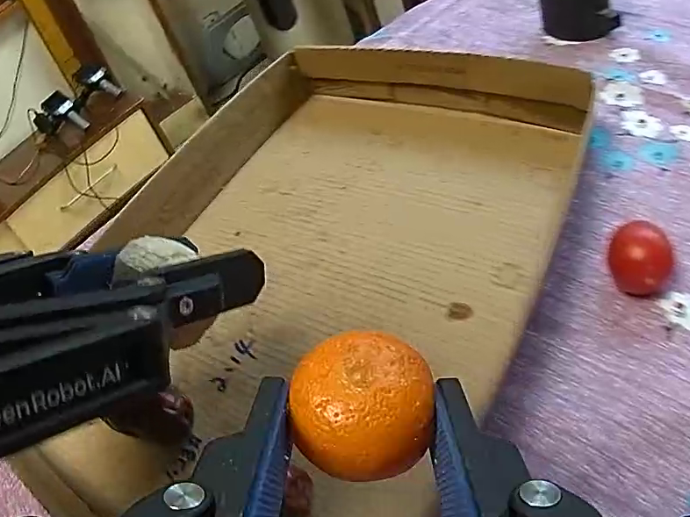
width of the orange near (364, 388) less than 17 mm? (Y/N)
N
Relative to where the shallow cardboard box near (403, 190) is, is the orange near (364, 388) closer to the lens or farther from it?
closer
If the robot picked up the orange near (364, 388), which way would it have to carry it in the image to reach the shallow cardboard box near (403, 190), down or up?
up
